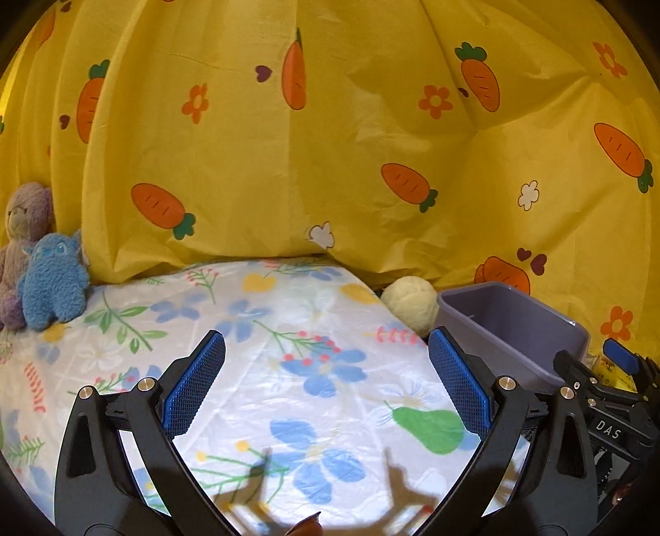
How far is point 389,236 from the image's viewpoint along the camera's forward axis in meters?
0.598

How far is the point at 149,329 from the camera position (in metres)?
0.313

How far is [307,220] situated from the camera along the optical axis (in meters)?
0.452

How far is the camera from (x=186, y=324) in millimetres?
341

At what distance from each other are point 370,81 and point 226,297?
1.746 feet

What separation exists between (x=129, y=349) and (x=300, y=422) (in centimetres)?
26.7

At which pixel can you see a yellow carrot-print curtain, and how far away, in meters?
(330, 144), 0.457 meters

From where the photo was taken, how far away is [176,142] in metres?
0.391

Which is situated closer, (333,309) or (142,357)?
(142,357)

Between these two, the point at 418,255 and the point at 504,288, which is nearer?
the point at 504,288

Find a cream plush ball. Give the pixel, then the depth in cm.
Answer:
(411, 303), 47.7 cm

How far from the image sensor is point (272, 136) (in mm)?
363

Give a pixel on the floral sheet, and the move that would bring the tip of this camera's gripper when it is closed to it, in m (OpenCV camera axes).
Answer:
[289, 330], offset (-0.054, 0.062, 0.219)

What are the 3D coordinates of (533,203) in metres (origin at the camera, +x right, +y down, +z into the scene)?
(0.437, -0.125, 0.385)

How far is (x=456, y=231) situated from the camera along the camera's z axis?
1.964 ft

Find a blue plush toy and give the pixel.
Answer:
(54, 284)

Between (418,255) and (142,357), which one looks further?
(418,255)

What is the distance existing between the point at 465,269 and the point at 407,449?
1.683 feet

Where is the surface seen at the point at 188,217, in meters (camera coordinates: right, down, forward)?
(-0.291, -0.096, 0.467)

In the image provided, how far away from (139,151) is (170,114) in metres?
0.095

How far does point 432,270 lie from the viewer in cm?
65.0

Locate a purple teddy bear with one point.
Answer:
(25, 222)
